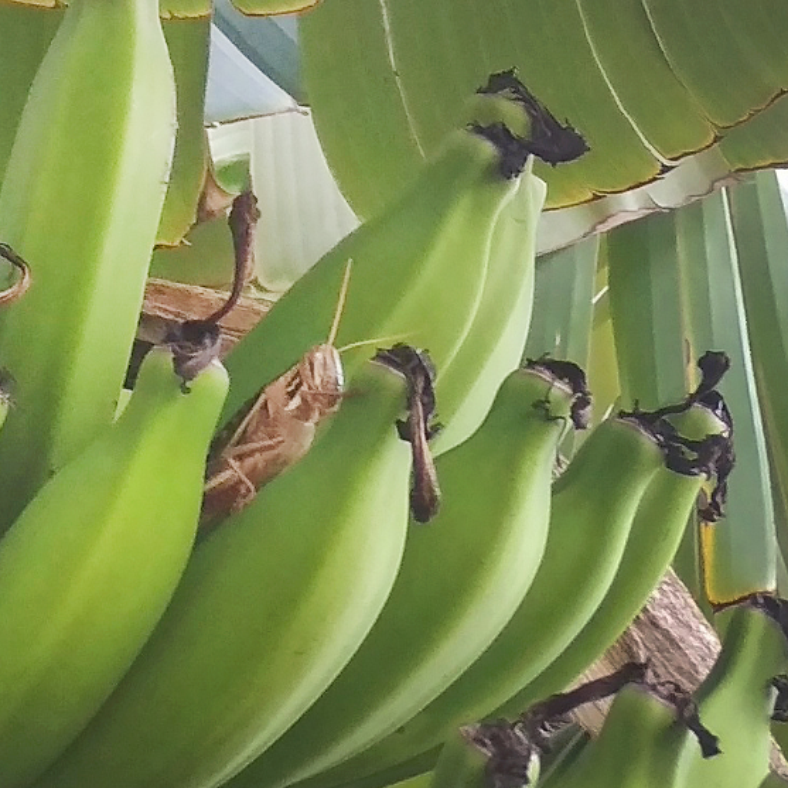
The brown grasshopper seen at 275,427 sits 39.1 centimeters from the camera.
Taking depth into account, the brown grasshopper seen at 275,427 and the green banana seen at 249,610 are 4.5 centimeters apart.
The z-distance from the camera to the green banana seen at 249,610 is 37.0 centimeters.
